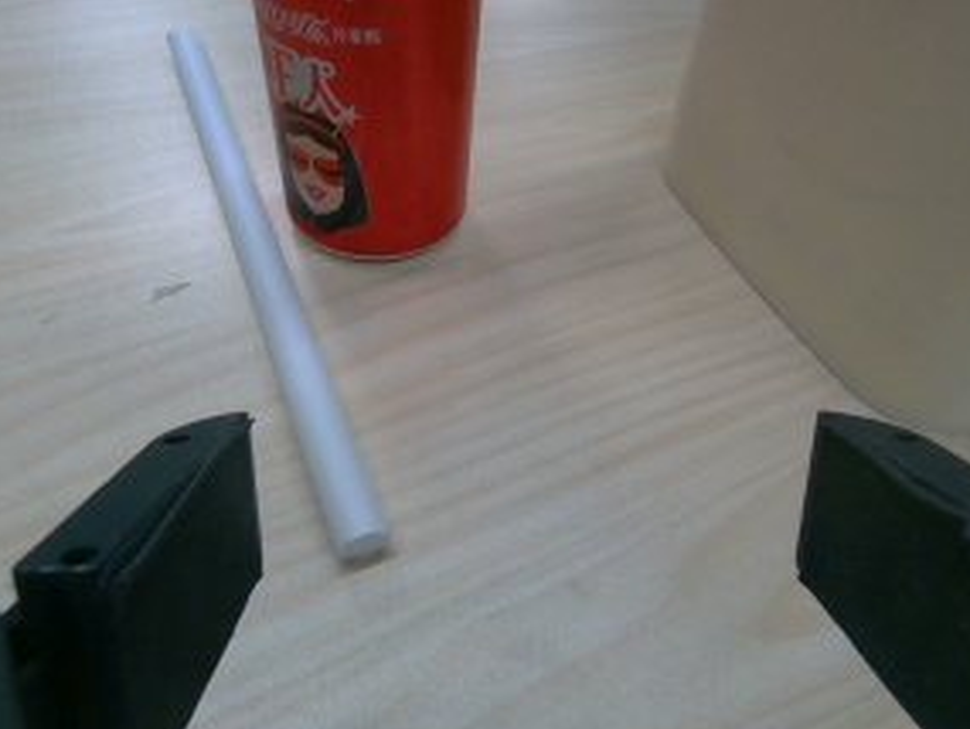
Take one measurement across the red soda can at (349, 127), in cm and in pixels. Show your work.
Physical span ~ 5.1 cm
Opposite edges: (273, 127), (467, 127)
Apparent span = 467 - 273 = 194 px
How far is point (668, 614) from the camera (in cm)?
16.4
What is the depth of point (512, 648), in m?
0.158
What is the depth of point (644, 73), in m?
0.303
